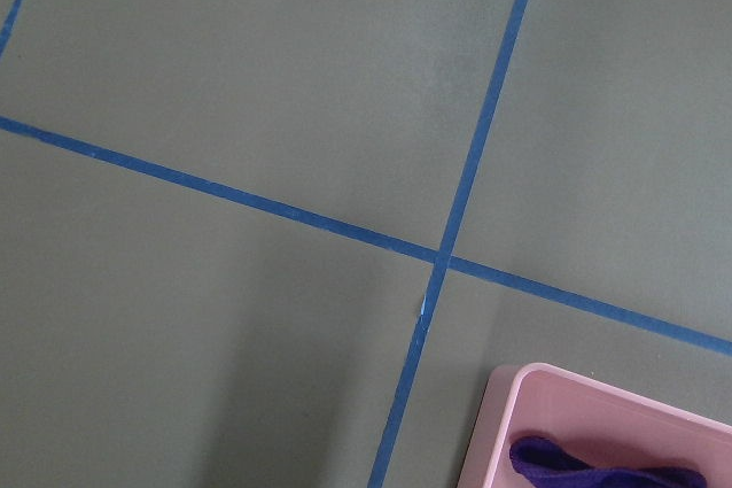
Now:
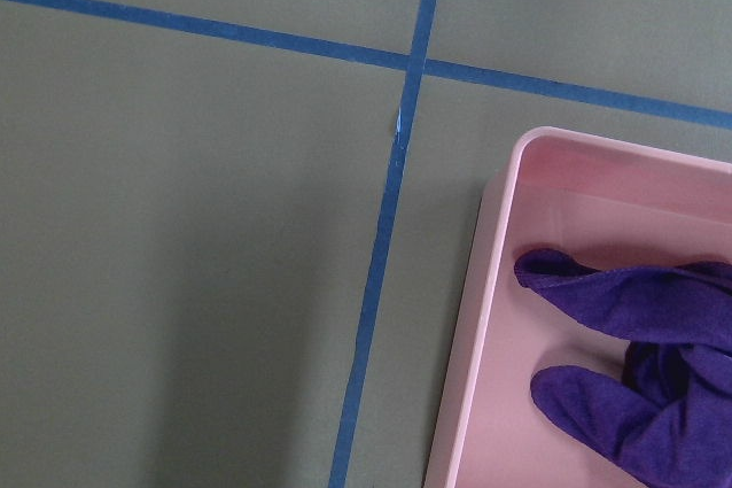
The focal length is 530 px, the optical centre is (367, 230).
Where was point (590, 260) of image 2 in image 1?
[577, 451]
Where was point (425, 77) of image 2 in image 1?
[449, 271]
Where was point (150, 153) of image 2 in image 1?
[212, 305]
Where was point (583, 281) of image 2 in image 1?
[568, 476]
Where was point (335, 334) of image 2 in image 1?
[346, 487]
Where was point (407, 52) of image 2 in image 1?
[437, 248]
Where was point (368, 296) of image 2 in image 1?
[380, 457]
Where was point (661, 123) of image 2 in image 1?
[647, 336]
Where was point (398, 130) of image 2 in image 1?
[422, 313]
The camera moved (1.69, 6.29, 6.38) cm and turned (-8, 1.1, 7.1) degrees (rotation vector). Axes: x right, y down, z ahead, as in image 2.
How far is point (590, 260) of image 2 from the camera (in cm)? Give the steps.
In image 1: (577, 451)
Lens distortion: small
With the camera's turn undone = (577, 451) rotated by (8, -1.1, -7.1) degrees = (577, 342)
Shift in y = 342 - 260 = 82 px
Pixels from centre = 342 - 230 = 112 px
Depth = (focal length * move down - pixels from centre * move ahead) / shift = (530 * 6.29 - 112 * 6.38) / 82 = (3333.7 - 714.56) / 82 = 2619.14 / 82 = 31.9 cm
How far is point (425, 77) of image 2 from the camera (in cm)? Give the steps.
In image 1: (449, 271)
Lens distortion: small
With the camera's turn undone = (449, 271) rotated by (8, -1.1, -7.1) degrees = (438, 187)
Shift in y = 187 - 77 = 110 px
Pixels from centre = 187 - 230 = -43 px
Depth = (focal length * move down - pixels from centre * move ahead) / shift = (530 * 6.29 - (-43) * 6.38) / 110 = (3333.7 - (-274.34)) / 110 = 3608.04 / 110 = 32.8 cm
